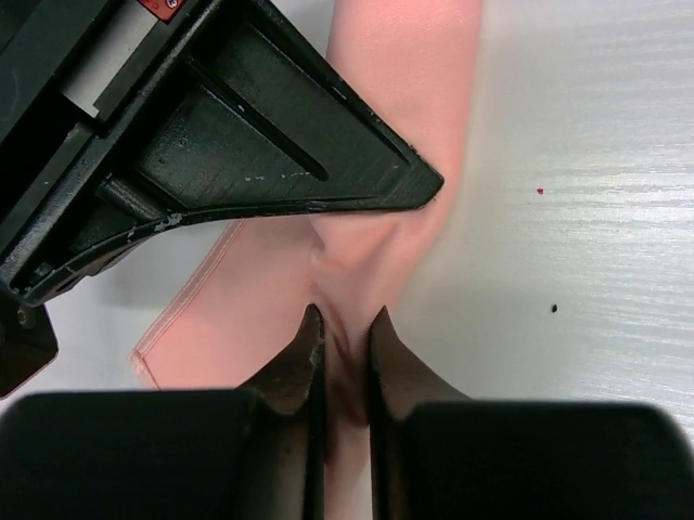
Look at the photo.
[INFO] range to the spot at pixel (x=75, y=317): 0.233 meters
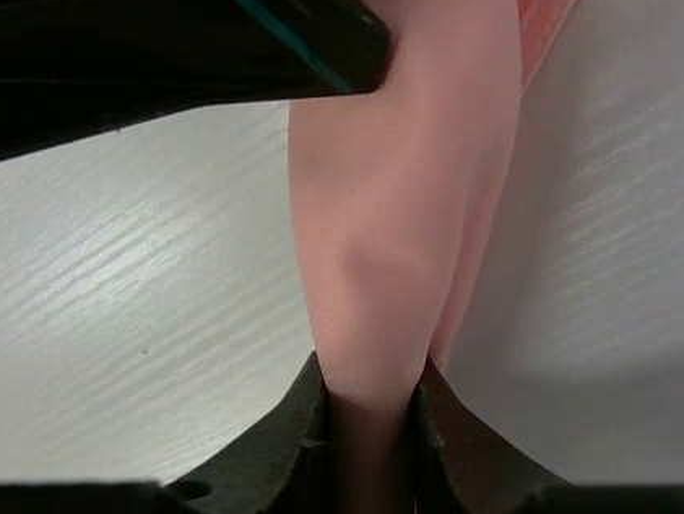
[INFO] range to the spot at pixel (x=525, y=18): 0.121 meters
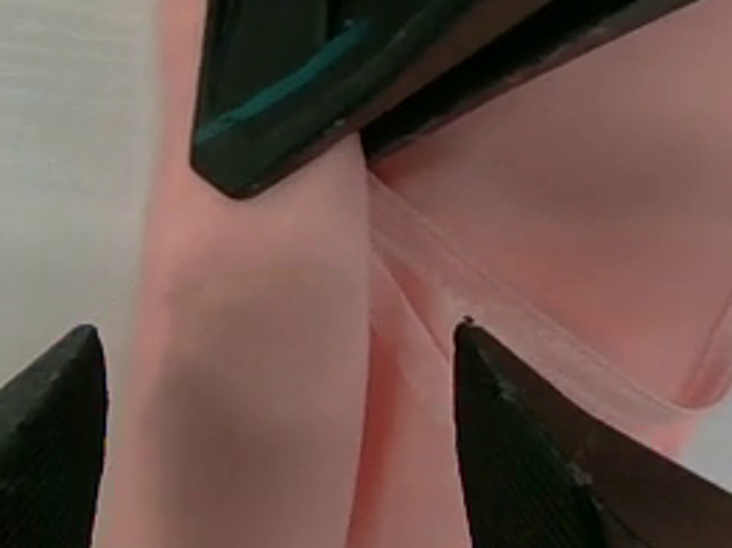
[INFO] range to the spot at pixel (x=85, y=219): 0.173 meters
